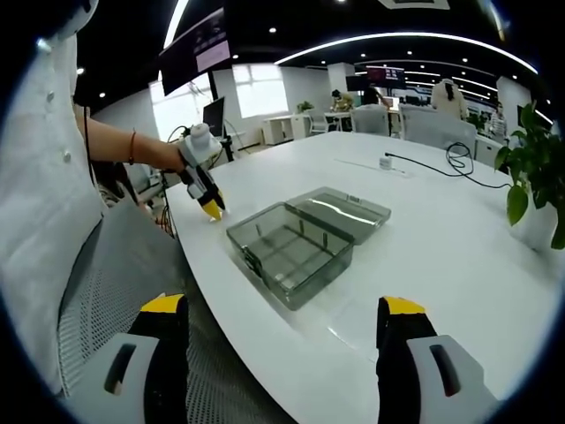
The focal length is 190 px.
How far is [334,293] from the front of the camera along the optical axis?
0.709ft

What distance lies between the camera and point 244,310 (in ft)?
0.701

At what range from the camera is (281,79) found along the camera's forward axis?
15.623 feet

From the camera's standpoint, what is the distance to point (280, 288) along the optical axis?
188 millimetres

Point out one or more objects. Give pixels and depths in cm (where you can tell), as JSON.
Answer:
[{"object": "mesh chair seat", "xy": [114, 282]}, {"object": "box", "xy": [290, 249], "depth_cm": 29.7}]

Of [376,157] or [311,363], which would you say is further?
[376,157]

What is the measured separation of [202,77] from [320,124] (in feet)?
11.239

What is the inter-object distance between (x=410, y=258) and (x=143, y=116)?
5420 mm

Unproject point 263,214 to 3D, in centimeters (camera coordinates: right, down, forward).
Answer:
(-3.4, -0.3, 32.3)

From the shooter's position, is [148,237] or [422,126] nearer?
[148,237]

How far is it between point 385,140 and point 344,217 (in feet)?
2.957

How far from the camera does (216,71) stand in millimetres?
3756

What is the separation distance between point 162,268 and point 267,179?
411mm

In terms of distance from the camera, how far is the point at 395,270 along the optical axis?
221 mm

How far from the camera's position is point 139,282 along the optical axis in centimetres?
18.9

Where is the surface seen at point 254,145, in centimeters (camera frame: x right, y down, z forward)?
(-84.6, -208.1, 520.0)

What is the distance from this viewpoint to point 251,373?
0.147 metres

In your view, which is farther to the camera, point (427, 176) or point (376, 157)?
point (376, 157)
